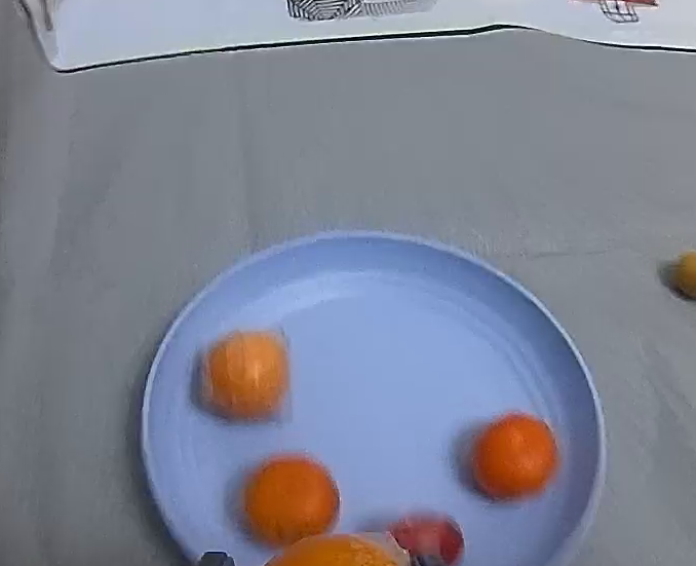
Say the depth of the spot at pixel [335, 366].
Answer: around 13.9 inches
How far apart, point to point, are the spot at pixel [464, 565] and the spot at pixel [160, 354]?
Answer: around 6.2 inches
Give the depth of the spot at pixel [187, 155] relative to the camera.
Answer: around 17.8 inches
